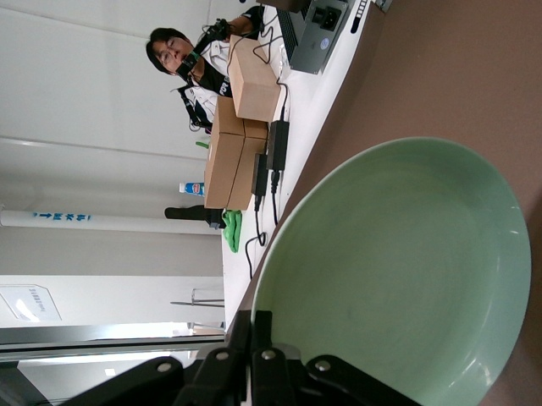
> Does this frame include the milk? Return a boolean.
False
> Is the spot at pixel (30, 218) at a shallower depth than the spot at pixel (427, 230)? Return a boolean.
False
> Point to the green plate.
(398, 271)
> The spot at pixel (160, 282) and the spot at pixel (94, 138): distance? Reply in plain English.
Around 1.07 meters, point to point.
